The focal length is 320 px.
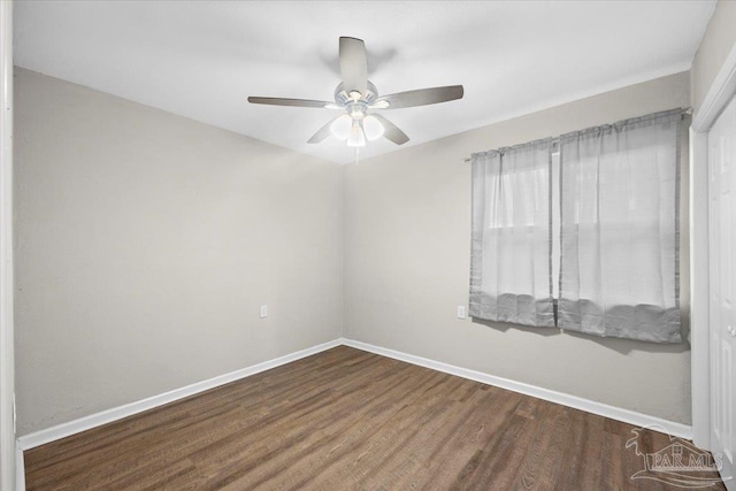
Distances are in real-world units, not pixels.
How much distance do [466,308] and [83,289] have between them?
10.2 feet

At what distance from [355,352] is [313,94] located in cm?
282

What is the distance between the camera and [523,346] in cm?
278

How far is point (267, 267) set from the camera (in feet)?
11.1

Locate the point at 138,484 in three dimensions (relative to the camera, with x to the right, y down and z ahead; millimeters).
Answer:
(-1239, 1292, 1734)

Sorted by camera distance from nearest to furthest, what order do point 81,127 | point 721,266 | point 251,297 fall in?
point 721,266 < point 81,127 < point 251,297

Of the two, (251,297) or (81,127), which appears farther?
(251,297)

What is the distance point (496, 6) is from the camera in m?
1.62

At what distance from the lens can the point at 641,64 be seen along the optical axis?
210cm

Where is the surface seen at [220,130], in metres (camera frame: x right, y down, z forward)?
(-1.38, -1.08, 3.01)

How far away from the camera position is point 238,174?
10.3ft

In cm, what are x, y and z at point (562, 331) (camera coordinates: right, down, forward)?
(157, 69, 258)

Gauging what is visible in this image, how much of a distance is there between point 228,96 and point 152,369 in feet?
7.34

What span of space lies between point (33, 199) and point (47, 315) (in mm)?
764

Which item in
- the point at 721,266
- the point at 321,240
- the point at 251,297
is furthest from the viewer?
the point at 321,240

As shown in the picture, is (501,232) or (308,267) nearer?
(501,232)

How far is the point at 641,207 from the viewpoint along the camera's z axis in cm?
224

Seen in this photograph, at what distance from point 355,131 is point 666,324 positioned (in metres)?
2.46

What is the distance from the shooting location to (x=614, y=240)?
2336 millimetres

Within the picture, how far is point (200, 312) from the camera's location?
2865 mm

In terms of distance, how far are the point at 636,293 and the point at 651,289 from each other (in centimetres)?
9

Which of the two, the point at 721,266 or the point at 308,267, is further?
the point at 308,267

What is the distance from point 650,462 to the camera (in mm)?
1886
